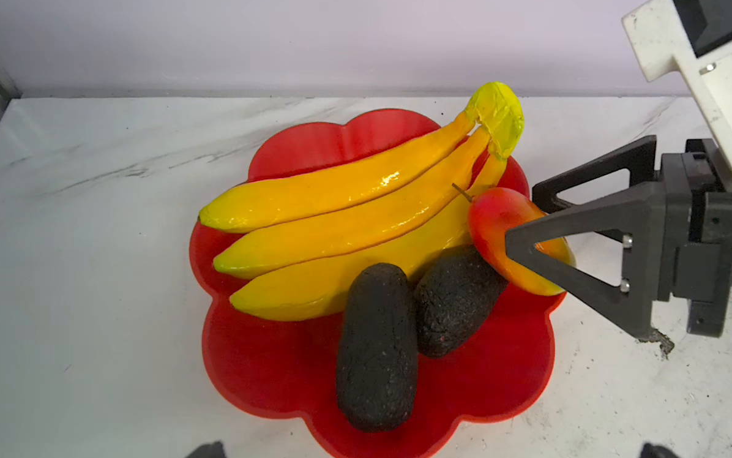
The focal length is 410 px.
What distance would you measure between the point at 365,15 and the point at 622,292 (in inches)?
13.58

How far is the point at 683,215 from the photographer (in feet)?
0.496

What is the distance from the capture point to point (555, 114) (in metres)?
0.434

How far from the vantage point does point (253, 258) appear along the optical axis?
275 millimetres

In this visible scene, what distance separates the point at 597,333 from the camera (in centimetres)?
30.0

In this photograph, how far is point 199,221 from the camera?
274 millimetres

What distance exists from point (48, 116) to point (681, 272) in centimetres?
50.1

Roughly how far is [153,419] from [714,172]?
1.104ft

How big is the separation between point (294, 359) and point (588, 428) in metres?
0.205

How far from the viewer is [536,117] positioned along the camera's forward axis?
0.430m

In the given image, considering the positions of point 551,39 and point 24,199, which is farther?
point 551,39

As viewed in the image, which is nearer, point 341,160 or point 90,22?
point 341,160

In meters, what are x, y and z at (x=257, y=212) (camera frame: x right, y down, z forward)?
(-0.068, -0.010, 0.286)

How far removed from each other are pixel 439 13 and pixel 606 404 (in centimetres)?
36.3

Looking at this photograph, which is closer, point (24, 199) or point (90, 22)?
point (24, 199)

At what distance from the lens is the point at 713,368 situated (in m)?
0.281

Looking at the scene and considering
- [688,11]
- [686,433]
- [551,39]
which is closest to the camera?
[688,11]

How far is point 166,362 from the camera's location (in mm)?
301

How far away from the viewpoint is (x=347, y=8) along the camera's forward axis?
1.344 feet

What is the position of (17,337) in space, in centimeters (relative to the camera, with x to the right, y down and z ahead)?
(-22.4, 6.7, 31.5)

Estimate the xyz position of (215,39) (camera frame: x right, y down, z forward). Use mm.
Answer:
(-140, -171, 434)

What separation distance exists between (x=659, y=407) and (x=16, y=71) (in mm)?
631

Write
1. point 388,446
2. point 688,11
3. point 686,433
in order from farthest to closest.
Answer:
point 686,433 > point 388,446 > point 688,11
